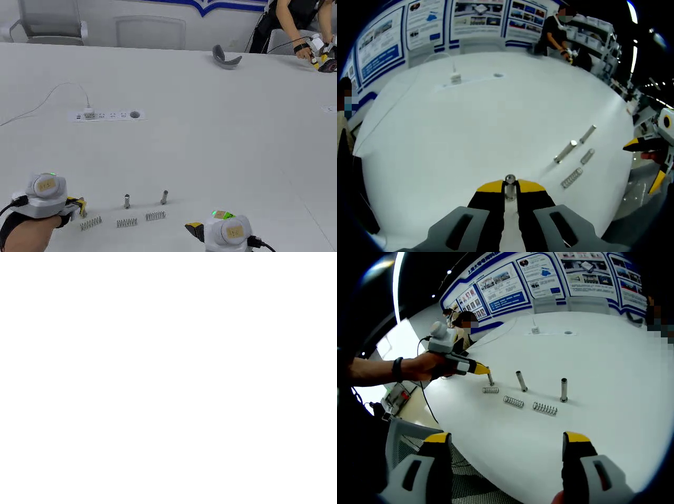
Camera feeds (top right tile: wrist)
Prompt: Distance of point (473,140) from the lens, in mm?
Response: I'd estimate 204 mm.

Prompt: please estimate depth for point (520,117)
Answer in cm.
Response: About 26.1 cm.

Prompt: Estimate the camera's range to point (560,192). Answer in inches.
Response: I'd say 6.0 in.

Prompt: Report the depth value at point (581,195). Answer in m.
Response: Around 0.146 m.

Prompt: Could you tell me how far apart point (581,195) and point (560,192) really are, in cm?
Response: It's about 4.9 cm.

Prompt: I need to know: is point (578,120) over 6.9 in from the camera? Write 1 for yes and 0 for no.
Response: 1

